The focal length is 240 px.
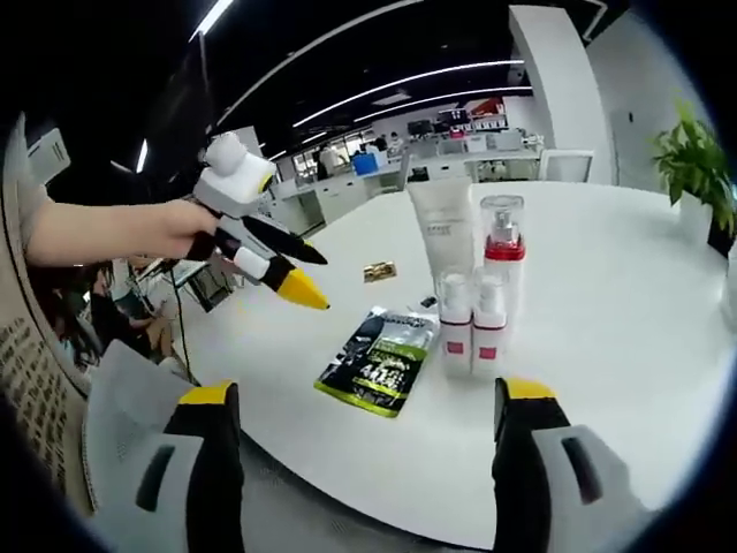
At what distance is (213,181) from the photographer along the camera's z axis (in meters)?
0.188

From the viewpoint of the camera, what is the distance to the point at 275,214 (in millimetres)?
3632

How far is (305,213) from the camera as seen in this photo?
3.835 metres

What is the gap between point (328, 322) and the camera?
394 mm

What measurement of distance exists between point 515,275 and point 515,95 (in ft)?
19.162

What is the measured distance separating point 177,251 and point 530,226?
67.4 centimetres

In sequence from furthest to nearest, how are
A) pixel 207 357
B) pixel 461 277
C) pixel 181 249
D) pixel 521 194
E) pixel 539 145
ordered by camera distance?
pixel 539 145
pixel 521 194
pixel 207 357
pixel 181 249
pixel 461 277

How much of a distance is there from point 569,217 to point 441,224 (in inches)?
21.54

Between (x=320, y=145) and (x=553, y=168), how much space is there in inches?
201.00

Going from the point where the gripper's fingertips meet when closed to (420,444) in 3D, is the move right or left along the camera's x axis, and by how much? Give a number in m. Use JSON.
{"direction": "right", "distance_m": 0.039}

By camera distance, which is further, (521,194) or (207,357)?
(521,194)

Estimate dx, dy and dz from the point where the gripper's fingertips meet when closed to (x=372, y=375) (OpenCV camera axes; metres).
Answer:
(-0.003, 0.059, 0.138)

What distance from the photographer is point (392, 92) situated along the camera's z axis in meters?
4.149

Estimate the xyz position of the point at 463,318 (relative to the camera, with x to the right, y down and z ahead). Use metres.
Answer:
(0.080, 0.034, 0.186)

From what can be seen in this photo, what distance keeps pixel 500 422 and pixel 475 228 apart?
17.4 centimetres

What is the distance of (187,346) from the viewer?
443mm

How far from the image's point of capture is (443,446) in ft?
0.554

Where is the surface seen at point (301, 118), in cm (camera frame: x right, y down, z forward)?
(-139.5, -342.5, 430.0)

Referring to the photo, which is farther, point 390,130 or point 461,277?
point 390,130

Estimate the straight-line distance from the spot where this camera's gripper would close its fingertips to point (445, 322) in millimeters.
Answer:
93

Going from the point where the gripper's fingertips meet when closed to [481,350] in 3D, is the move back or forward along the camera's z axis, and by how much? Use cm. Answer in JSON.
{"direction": "forward", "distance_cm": 6.0}

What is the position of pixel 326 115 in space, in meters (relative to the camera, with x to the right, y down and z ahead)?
(-0.877, -3.594, 4.515)

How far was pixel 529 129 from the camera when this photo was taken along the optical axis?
3562mm

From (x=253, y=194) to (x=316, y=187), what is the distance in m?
3.083

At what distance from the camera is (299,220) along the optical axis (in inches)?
150.05

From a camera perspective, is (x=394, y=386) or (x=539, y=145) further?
(x=539, y=145)

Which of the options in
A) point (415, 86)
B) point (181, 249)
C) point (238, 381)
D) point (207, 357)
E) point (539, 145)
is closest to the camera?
point (181, 249)
